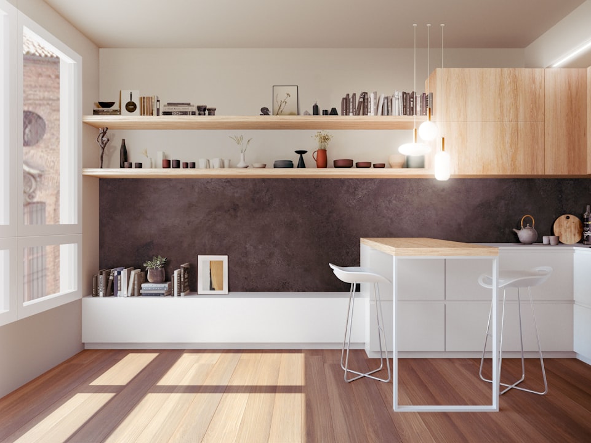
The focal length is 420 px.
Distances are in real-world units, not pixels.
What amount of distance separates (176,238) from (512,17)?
3698 millimetres

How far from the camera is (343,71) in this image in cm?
420

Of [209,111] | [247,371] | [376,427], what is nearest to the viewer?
[376,427]

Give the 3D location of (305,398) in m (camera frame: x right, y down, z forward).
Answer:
(0.06, 1.18, 2.76)

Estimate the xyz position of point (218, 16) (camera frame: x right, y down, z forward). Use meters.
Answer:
(-0.65, -1.75, 3.55)

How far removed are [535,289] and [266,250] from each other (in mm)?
2465

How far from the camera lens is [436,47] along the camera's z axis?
4.15m

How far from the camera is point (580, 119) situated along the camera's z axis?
364 cm

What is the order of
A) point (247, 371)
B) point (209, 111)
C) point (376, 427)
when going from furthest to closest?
point (209, 111) > point (247, 371) > point (376, 427)

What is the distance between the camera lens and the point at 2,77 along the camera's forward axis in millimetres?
2845

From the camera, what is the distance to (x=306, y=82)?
4206 mm

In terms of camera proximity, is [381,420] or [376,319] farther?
[376,319]

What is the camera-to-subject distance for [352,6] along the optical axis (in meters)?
3.36

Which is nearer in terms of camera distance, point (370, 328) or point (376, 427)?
point (376, 427)

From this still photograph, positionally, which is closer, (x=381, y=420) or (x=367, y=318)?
(x=381, y=420)

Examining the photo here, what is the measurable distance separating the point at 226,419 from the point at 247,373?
0.80 metres

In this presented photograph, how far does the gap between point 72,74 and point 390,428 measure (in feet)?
12.6

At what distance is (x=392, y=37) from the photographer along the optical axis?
394 cm

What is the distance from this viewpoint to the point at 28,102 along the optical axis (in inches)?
125

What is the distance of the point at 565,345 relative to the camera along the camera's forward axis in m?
3.55

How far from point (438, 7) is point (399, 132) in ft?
3.88

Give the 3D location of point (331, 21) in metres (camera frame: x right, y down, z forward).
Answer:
(0.31, -1.75, 3.62)

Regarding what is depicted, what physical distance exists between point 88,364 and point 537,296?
12.6 feet
